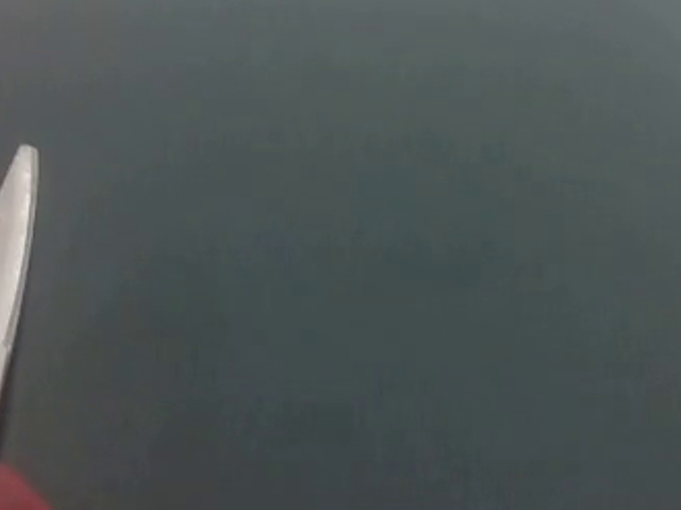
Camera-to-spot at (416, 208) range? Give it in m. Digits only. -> 0.33
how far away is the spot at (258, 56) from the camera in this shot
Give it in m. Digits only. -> 0.37
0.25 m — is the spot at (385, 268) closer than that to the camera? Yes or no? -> no
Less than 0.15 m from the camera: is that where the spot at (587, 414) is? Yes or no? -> no
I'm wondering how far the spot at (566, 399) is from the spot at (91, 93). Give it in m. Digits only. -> 0.16
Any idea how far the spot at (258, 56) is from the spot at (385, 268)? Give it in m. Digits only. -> 0.10
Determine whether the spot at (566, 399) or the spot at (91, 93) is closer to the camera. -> spot at (566, 399)
